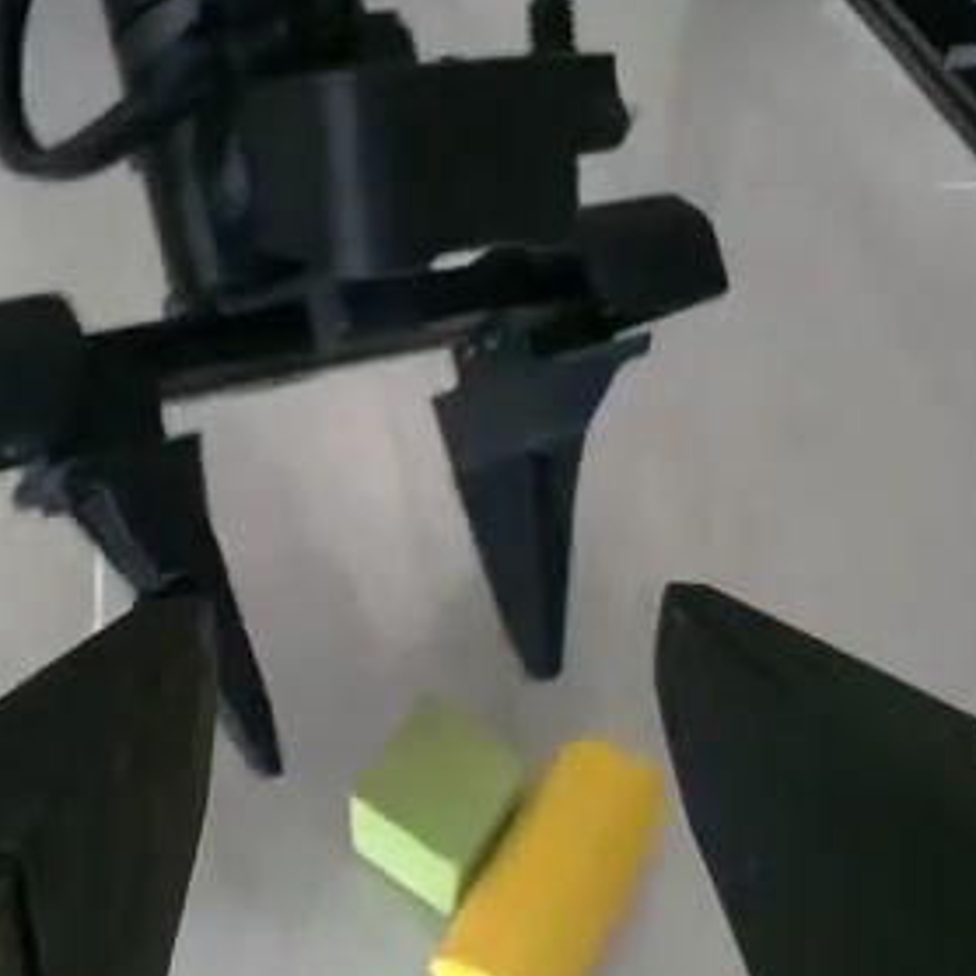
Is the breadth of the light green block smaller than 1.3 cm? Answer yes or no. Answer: No.
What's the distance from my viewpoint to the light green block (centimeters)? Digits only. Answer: 25.2
